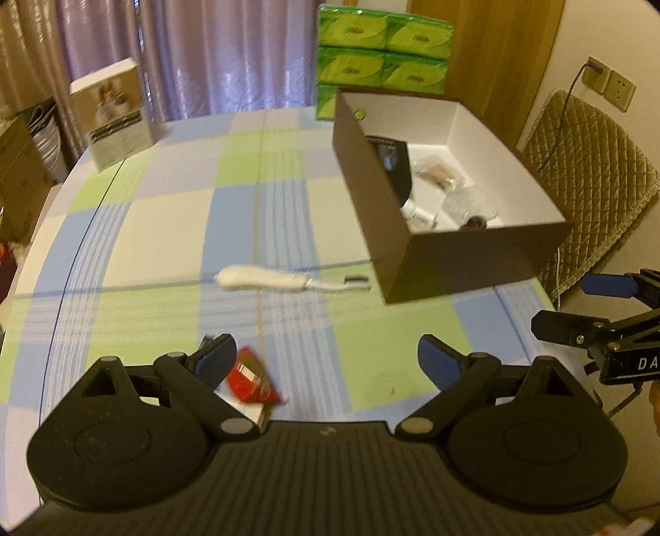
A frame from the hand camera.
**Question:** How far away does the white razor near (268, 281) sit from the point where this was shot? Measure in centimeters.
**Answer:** About 34.6 cm

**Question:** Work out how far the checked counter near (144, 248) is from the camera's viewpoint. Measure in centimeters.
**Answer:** About 37.2 cm

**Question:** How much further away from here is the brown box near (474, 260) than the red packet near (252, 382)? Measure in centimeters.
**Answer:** About 5.3 cm

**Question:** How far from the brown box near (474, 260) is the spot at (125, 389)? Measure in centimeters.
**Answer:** About 32.0 cm

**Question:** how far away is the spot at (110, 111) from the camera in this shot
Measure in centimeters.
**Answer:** About 41.0 cm

